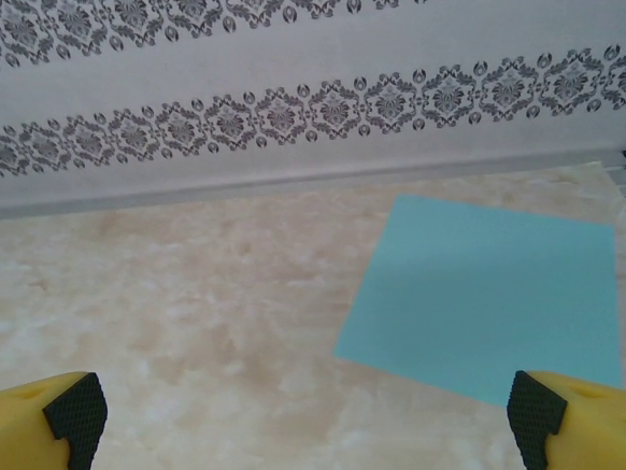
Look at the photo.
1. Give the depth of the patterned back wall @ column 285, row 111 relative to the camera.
461 millimeters
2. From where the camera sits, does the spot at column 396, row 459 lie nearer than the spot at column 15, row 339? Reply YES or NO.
YES
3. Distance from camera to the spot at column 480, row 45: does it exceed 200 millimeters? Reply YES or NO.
YES
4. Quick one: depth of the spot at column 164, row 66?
429 millimeters
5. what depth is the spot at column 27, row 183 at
547 millimeters
